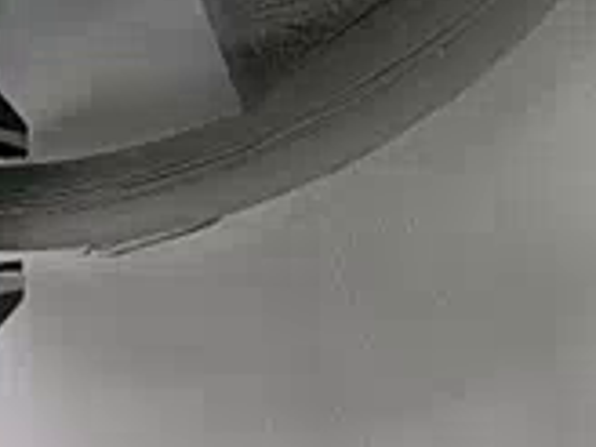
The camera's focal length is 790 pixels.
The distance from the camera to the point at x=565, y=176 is 175 millimeters.
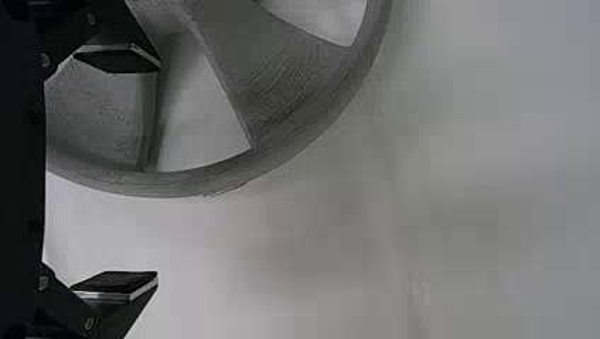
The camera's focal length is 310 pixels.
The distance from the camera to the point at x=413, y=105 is 216 millimeters.
